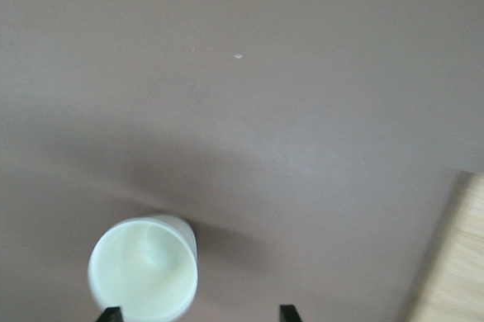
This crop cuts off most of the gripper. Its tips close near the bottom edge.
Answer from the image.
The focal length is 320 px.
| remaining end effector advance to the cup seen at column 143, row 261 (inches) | 4.7 |
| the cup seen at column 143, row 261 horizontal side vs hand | left |
